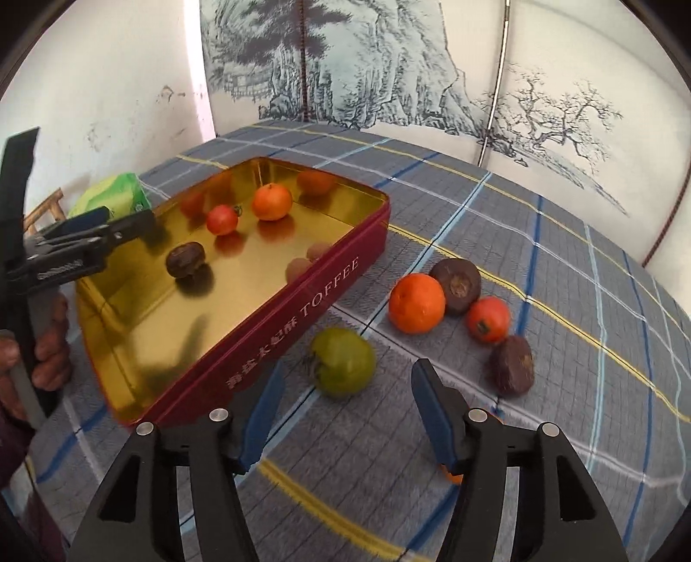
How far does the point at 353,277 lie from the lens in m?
0.198

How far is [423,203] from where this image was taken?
11.49 inches

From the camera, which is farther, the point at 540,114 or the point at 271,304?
the point at 540,114

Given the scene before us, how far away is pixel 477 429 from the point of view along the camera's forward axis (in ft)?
0.226

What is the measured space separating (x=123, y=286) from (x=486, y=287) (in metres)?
0.338

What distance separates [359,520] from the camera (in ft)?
0.321

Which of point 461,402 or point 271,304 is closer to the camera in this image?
point 461,402

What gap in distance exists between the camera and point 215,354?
10.9 centimetres

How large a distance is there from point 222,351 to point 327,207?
0.184 meters

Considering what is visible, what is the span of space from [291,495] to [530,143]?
658mm

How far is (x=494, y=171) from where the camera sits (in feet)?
1.618

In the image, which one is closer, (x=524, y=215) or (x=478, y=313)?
(x=478, y=313)

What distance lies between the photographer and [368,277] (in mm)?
209

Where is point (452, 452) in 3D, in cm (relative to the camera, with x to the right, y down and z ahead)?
(3.0, 4.6, 6.3)

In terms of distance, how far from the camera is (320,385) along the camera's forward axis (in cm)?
13.3

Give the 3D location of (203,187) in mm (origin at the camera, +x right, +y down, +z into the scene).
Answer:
(-145, -106, 226)

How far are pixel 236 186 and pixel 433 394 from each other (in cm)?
27.6
